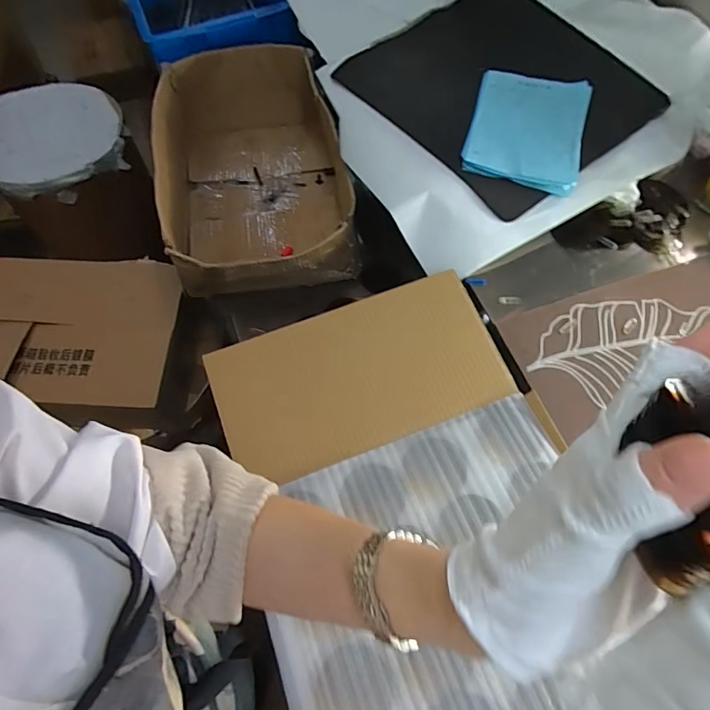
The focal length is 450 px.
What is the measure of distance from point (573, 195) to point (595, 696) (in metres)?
0.57

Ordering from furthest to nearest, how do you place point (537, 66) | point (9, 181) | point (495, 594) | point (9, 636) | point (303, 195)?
point (9, 181), point (303, 195), point (537, 66), point (9, 636), point (495, 594)

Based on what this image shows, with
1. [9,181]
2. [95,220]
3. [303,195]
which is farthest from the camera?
[95,220]

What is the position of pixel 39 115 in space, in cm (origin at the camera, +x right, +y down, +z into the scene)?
(-82.9, -63.1, 118.8)

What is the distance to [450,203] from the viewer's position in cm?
57.4

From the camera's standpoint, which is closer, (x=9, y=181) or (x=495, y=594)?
(x=495, y=594)

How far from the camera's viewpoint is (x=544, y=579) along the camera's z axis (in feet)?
0.51

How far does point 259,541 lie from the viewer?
0.936 feet

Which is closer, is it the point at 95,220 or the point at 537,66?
the point at 537,66

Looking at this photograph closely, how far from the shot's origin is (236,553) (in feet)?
0.92

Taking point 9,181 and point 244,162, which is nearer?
point 244,162

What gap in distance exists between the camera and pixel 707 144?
1.939 feet

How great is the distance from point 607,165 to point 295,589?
2.094 feet

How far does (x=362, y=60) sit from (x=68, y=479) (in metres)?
0.73

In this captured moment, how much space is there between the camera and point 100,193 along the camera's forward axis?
1.16 m

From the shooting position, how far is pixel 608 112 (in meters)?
0.71

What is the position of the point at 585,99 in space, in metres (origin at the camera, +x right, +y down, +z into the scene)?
(0.324, -0.359, 0.634)

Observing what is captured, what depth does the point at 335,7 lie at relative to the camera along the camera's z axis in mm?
846

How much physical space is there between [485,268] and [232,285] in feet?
1.17

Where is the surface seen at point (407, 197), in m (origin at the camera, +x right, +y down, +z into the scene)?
(0.068, -0.203, 0.579)

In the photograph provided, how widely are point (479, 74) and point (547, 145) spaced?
0.17m

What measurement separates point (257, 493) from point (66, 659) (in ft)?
0.41

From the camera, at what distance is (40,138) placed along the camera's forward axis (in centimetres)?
114.5
